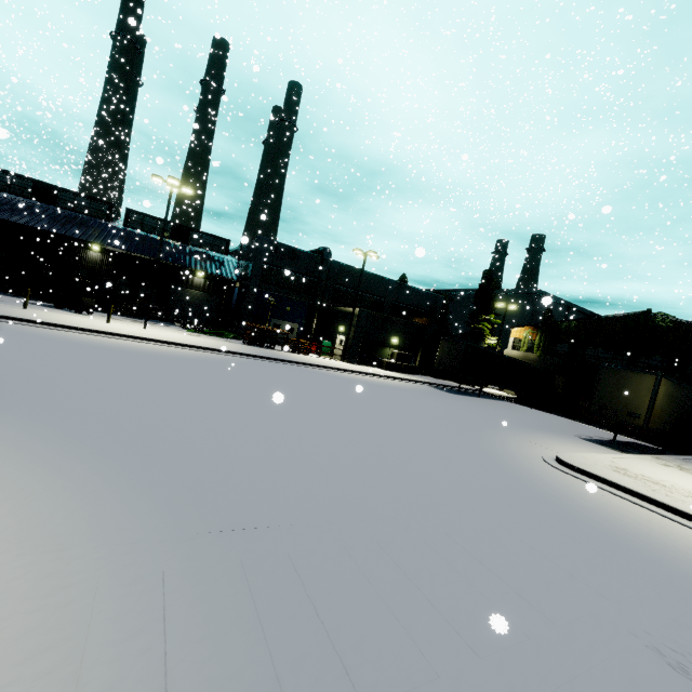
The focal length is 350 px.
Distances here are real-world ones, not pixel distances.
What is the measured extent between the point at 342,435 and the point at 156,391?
5.65 meters

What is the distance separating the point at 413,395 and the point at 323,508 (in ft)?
54.1

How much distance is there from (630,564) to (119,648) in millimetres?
7682

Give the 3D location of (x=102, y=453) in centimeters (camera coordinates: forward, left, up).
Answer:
(593, 418, -184)

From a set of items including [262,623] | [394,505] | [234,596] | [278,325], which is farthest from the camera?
[278,325]

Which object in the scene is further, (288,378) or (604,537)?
(288,378)

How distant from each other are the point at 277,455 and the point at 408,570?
12.2 feet

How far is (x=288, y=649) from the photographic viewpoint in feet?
10.2

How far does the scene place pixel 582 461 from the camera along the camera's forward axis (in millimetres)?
12180

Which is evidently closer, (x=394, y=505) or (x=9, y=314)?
(x=394, y=505)

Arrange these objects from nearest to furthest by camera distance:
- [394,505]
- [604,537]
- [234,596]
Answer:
[234,596], [394,505], [604,537]

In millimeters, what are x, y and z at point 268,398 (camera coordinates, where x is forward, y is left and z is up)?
(12477, 2788, -1891)

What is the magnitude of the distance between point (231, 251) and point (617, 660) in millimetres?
48577

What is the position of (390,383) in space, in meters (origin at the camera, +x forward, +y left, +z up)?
(25.19, -3.27, -2.72)

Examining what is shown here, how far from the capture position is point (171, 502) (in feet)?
16.3

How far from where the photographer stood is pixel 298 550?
14.7 ft

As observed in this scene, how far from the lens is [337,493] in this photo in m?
6.32

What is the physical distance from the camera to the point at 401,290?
1673 inches

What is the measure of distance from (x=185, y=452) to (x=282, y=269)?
99.3 ft

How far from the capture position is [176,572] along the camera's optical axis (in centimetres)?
371

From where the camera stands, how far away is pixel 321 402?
13.7m

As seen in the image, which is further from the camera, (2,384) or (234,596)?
(2,384)

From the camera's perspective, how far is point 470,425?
15.7 m
